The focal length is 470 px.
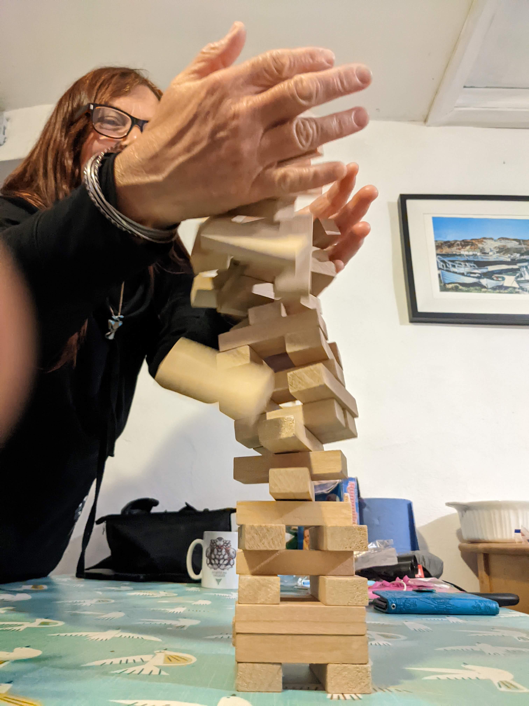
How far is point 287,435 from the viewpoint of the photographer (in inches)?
17.4

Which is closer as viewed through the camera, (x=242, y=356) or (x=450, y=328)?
(x=242, y=356)

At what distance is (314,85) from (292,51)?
0.04 meters

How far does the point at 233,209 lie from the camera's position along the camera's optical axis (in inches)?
19.0

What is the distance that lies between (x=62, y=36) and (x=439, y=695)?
6.86ft

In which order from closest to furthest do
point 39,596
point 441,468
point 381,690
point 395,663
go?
1. point 381,690
2. point 395,663
3. point 39,596
4. point 441,468

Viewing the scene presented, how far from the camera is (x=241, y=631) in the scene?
40 cm

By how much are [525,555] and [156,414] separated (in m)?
1.16

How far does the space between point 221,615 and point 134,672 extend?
0.32 m

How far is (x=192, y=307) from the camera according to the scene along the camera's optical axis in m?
0.96

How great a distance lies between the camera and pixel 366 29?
1624 millimetres

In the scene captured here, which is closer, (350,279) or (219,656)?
(219,656)

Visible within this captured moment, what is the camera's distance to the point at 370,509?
1.32 m

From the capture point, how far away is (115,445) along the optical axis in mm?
1588

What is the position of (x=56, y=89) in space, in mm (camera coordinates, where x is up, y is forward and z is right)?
(1048, 1887, -829)

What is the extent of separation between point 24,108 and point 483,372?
2071mm

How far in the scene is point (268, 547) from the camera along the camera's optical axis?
16.2 inches

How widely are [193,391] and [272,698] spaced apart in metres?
0.27

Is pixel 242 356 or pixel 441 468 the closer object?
pixel 242 356

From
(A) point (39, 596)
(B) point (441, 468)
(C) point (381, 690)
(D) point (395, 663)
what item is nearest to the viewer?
(C) point (381, 690)

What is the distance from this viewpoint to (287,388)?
0.49m

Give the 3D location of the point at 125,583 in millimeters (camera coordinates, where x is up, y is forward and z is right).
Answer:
(-507, 1042, -307)

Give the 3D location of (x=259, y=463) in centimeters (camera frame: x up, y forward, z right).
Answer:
(-12, 50, -1)
